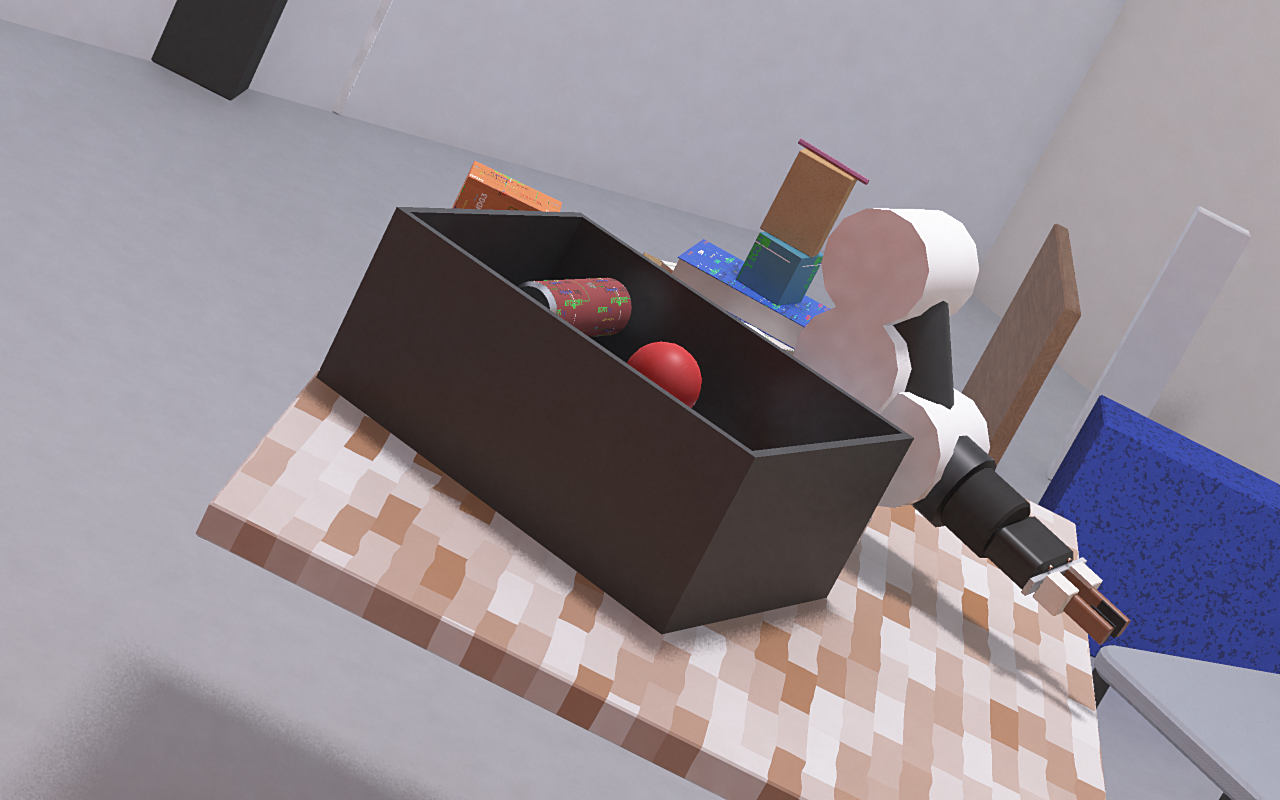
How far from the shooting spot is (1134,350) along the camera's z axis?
5877mm

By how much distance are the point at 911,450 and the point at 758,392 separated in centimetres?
15.9

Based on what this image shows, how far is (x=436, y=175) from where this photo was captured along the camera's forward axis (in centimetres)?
590.8

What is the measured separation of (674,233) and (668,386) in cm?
390.3

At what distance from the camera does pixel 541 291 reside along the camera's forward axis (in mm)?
2536

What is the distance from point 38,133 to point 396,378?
2695 millimetres

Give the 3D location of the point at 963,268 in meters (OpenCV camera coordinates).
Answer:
(0.303, -0.123, 2.698)

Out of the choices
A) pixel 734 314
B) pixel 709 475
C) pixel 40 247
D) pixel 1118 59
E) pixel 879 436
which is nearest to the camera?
pixel 709 475

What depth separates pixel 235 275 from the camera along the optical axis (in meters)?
4.796

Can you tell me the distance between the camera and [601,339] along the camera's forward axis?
2.695 m

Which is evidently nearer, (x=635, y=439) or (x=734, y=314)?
(x=635, y=439)

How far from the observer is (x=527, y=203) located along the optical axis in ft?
9.012

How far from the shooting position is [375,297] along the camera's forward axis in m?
2.467

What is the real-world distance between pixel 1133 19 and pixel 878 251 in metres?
4.460

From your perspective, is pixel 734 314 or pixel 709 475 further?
pixel 734 314

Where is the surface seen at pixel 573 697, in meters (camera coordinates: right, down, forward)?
(-0.050, 0.224, 2.174)

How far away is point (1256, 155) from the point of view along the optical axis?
21.593ft

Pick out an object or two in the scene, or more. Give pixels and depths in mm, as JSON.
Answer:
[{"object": "can", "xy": [585, 303], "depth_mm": 2574}]
